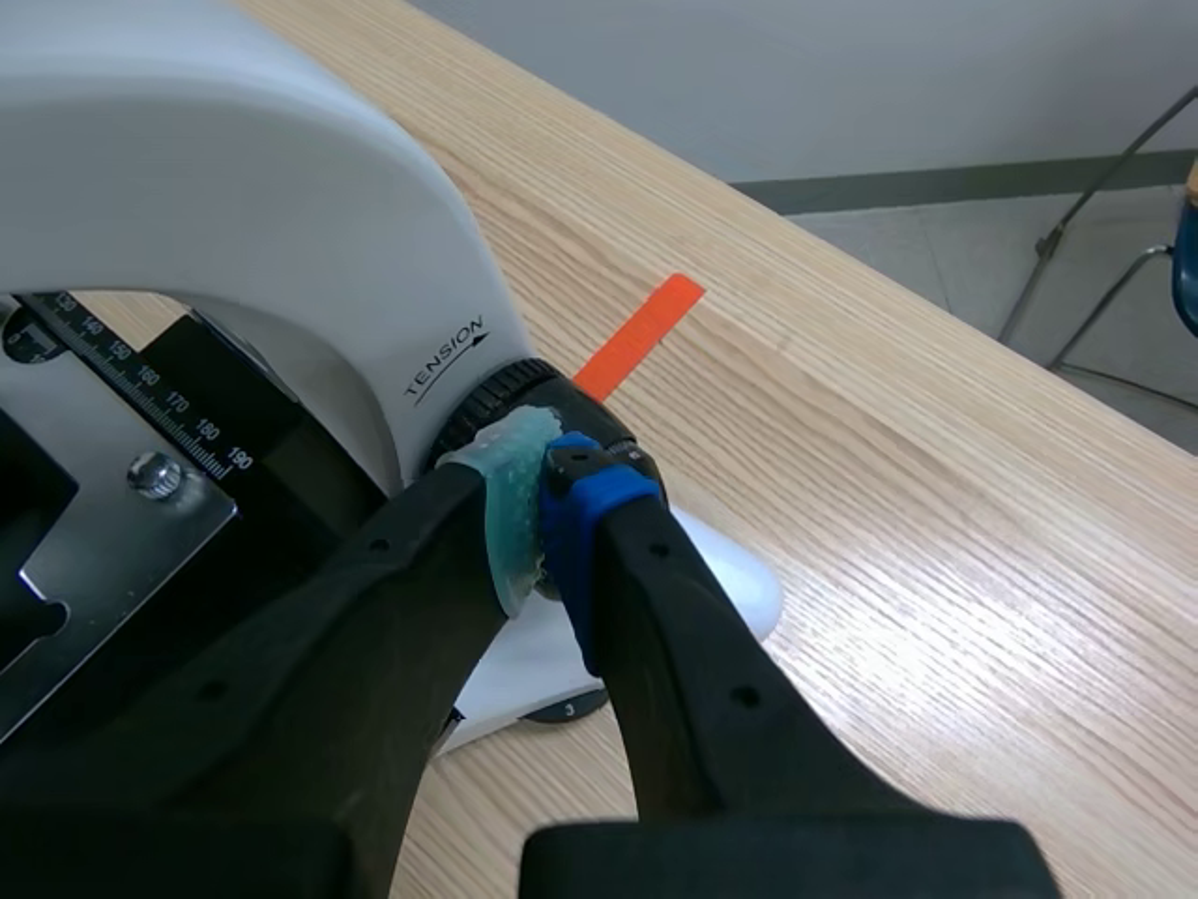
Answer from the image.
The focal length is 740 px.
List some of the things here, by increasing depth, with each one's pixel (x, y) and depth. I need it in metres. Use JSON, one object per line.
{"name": "white sewing machine", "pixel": [249, 311], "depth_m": 0.122}
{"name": "orange tape strip", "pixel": [671, 300], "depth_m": 0.386}

